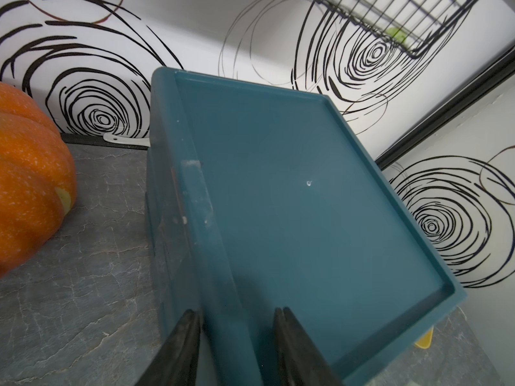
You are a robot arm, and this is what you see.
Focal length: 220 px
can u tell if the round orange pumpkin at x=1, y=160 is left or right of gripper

left

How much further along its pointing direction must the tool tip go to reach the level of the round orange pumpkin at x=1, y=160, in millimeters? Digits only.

106

